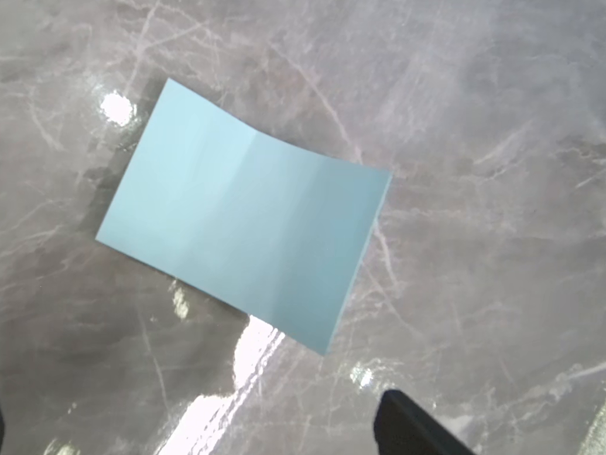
- what depth is point <454, 148> at
Answer in a sentence.
- That's 18.0 cm.
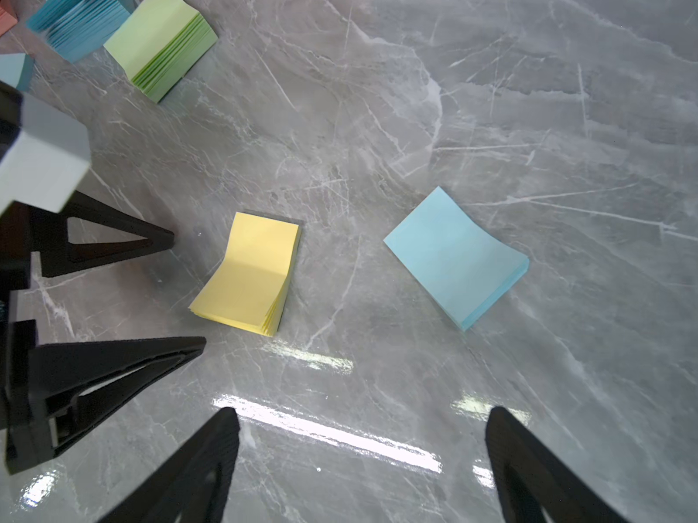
- what depth is point <323, 196> at
Answer in a sentence.
- That's 22.3 cm.
